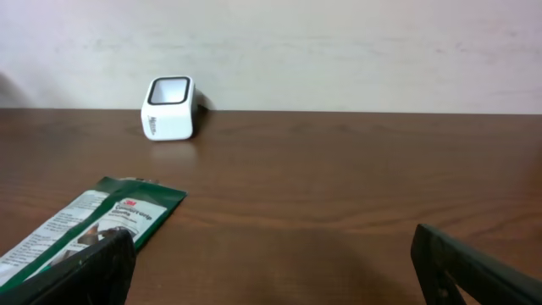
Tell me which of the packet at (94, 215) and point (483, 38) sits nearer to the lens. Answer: That would be the packet at (94, 215).
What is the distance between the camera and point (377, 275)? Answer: I'd estimate 0.262 m.
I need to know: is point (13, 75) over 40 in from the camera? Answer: Nope.
